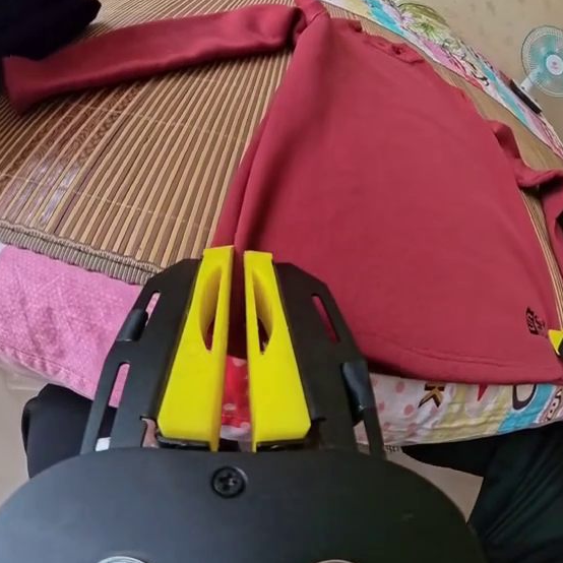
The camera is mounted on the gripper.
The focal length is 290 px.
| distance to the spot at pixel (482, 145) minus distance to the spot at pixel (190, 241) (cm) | 27 |
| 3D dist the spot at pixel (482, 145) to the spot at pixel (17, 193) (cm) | 76 |
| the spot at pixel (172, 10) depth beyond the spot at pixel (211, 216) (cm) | 14 |
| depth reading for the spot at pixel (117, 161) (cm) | 22 |
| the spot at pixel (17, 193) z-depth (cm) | 17 |
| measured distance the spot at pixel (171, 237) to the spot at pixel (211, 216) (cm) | 4 |
